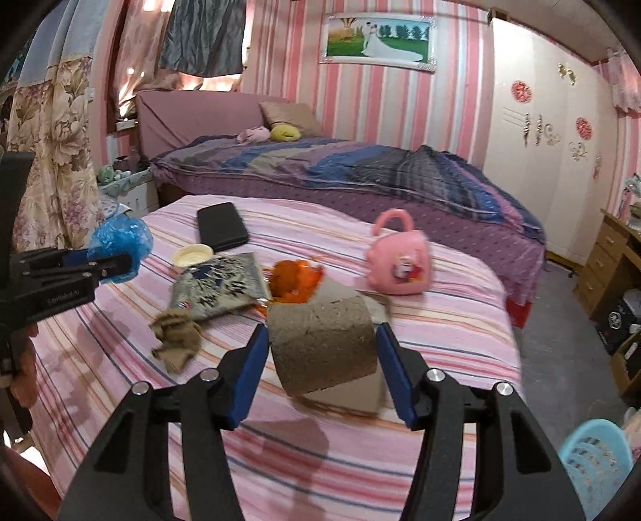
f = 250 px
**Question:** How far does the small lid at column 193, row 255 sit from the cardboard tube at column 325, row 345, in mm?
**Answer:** 295 mm

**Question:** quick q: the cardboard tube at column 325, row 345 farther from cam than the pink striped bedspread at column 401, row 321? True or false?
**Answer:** False

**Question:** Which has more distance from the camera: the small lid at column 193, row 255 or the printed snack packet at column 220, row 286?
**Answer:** The small lid

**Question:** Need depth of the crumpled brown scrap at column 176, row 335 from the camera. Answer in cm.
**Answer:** 17.9 cm

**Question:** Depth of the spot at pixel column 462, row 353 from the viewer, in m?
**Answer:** 0.208 m

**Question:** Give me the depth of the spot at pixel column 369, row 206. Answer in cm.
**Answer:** 83.5 cm

